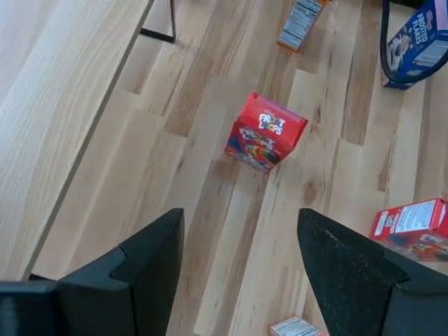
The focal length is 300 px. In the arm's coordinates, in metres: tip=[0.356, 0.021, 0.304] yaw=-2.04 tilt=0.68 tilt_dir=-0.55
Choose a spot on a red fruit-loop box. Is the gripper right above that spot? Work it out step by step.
Red fruit-loop box: pixel (427, 229)
Going straight down, the gripper lands at: (211, 260)
Gap right in the image ≈ 0.231 m
Gap up in the image ≈ 0.027 m
Image right, in the arm's axes = (cos(yaw), sin(yaw)) = (cos(-2.04), sin(-2.04)) = (-0.452, -0.892)
Image up, in the arm's axes = (-sin(yaw), cos(yaw)) = (0.892, -0.452)
Move = gap right × image right + gap up × image up = 0.231 × (-0.452, -0.892) + 0.027 × (0.892, -0.452) = (-0.080, -0.218) m
New position = tip + move = (0.356, 0.021) + (-0.080, -0.218) = (0.276, -0.197) m
Distance to move = √((-0.080)² + (-0.218)²) = 0.232 m
Lined up (within 0.02 m)? 0.232 ≥ 0.02, so no
